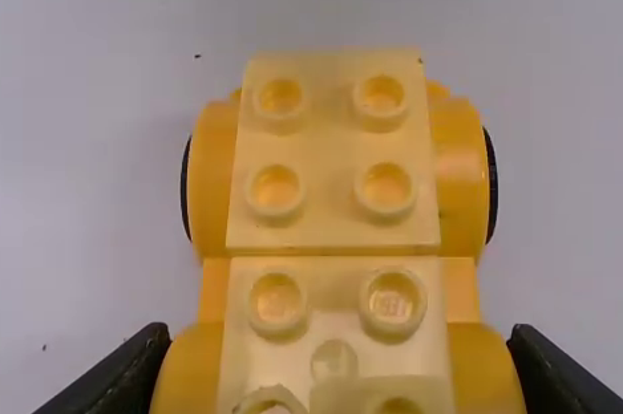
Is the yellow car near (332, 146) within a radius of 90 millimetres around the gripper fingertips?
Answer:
Yes
